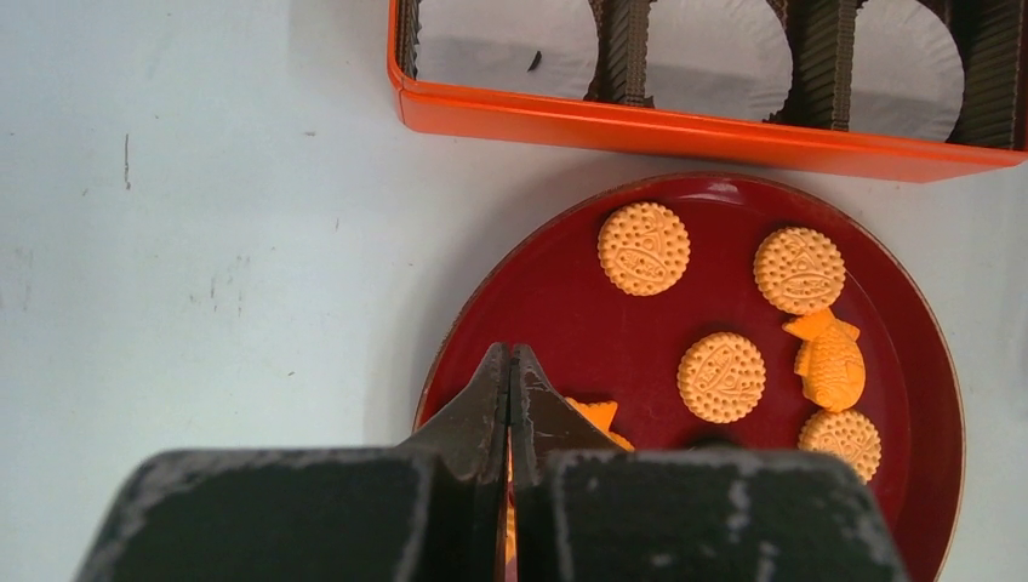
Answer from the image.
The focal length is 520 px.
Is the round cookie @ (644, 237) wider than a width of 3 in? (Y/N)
N
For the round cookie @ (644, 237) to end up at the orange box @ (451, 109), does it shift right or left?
left
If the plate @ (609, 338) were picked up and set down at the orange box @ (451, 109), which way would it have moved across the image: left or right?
left
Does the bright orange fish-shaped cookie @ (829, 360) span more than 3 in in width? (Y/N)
N
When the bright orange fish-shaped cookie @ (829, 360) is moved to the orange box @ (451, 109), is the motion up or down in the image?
up
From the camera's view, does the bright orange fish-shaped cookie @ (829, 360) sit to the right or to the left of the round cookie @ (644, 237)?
right
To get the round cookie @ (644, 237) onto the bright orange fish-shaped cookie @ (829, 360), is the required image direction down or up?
down
